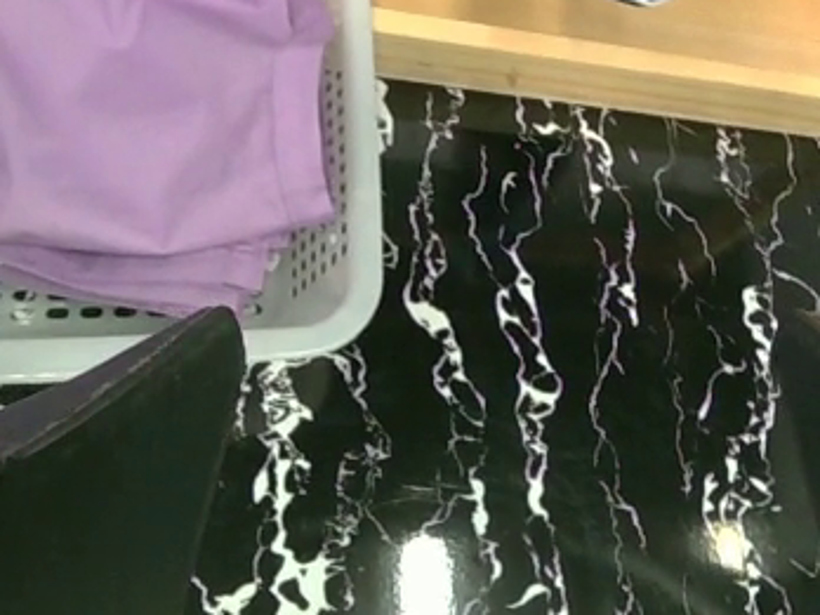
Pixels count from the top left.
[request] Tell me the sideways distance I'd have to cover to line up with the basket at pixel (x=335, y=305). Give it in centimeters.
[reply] 8.5 to the left
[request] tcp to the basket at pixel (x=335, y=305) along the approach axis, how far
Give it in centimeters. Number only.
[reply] 14.7
